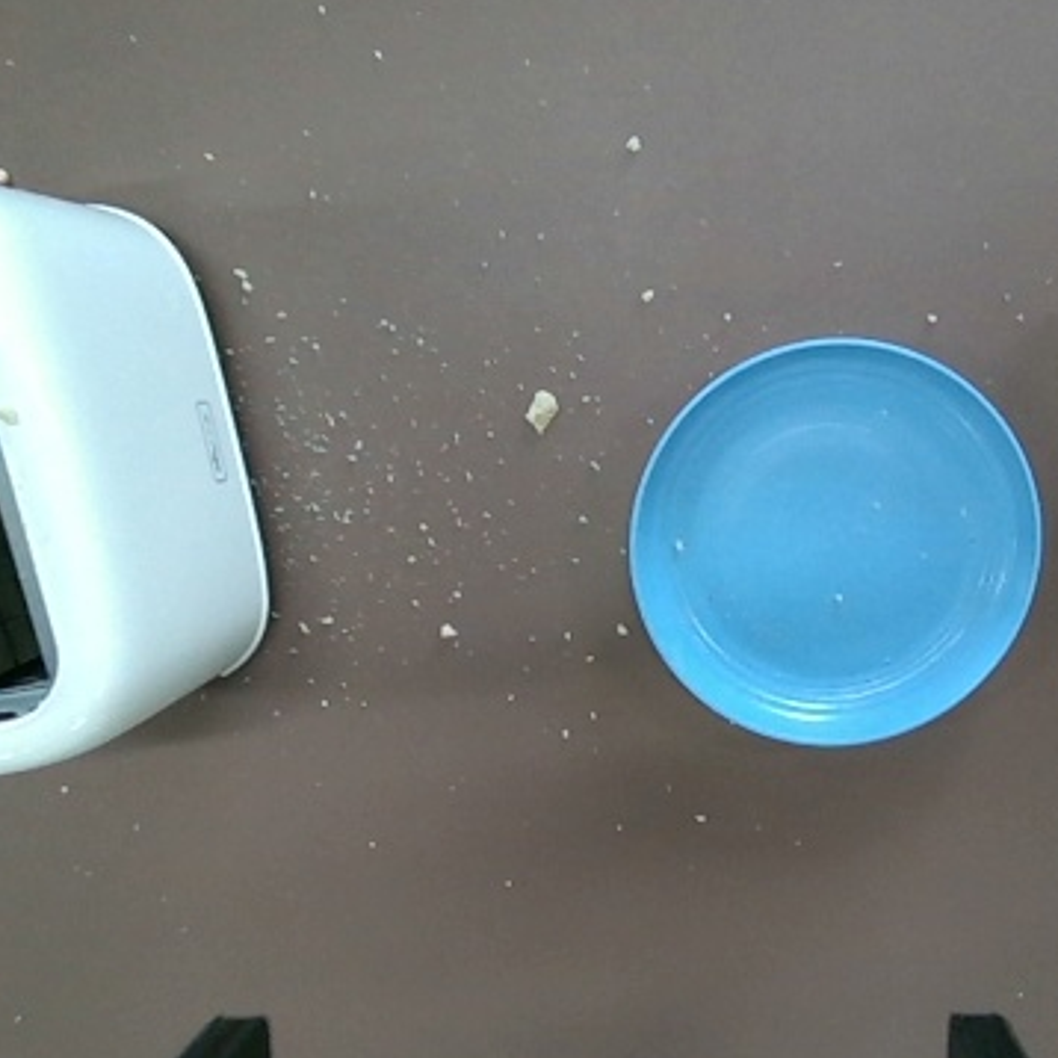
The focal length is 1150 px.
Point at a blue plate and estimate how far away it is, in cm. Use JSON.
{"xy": [837, 527], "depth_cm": 56.5}
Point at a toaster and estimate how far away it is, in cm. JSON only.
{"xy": [16, 344], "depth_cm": 40.0}
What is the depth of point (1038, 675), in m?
0.587
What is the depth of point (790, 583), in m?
0.572
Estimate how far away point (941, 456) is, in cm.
55.3
